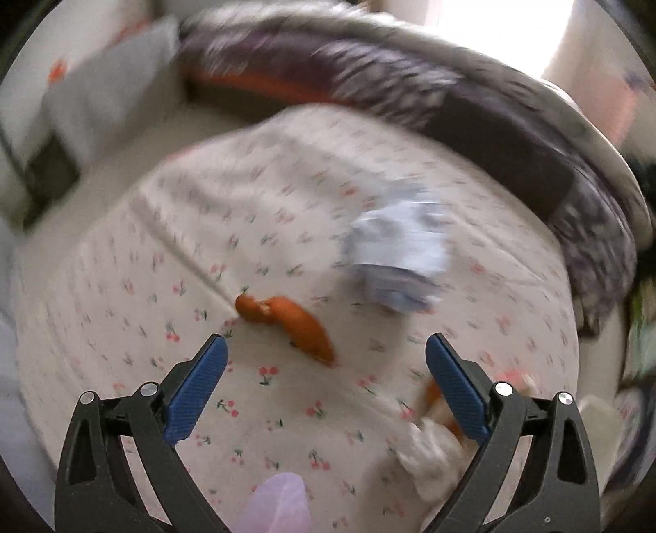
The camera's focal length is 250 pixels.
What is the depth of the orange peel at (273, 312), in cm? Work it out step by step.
Physical size ≈ 7.9 cm
Opposite edges: (240, 294), (332, 346)
Size in pixels = √((332 − 240)² + (346 − 294)²) = 106 px
Distance = focal length × physical size / size in pixels = 250 × 7.9 / 106 = 18.6 cm
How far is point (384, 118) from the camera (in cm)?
41.3
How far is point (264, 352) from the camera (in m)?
0.183
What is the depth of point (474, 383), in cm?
7.0
